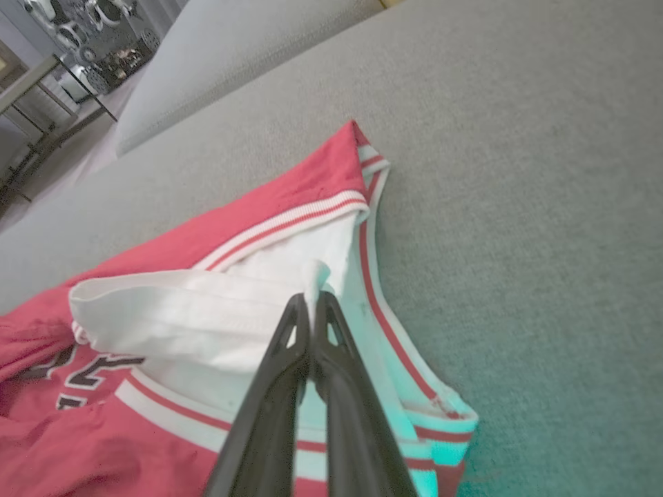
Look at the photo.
- the point at (499, 479) range from camera: 11 cm.
- 3D dist the point at (30, 184) to the point at (108, 134): 74 cm.
- nearest to cam (the point at (589, 242)|the point at (264, 408)): The point at (264, 408).
- sensor-to-point at (101, 23) distance: 275 cm.
- the point at (108, 134) minus the point at (246, 149) depth: 175 cm.
- the point at (30, 184) distance from lens: 216 cm.
